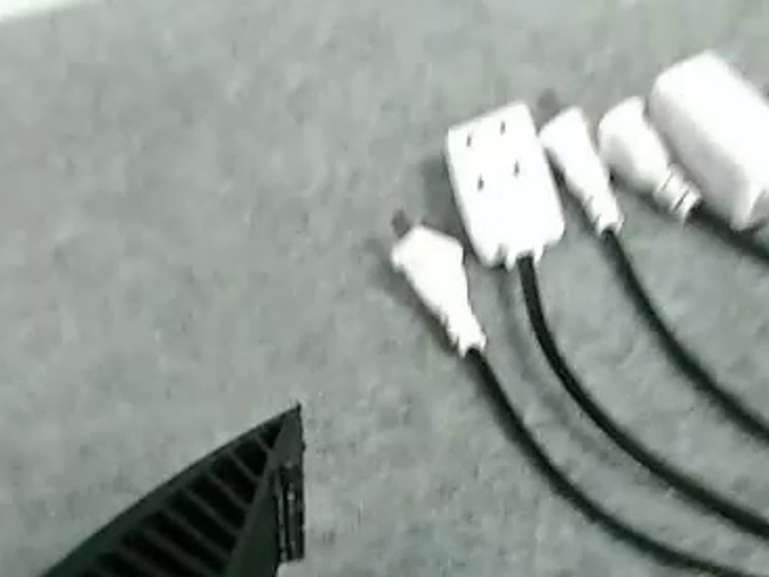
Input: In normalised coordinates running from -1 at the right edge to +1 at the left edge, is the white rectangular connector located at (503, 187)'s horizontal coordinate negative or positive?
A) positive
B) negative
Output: B
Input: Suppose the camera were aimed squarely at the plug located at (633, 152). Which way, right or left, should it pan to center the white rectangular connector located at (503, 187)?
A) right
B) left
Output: B
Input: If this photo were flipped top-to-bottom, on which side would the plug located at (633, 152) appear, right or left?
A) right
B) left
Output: A
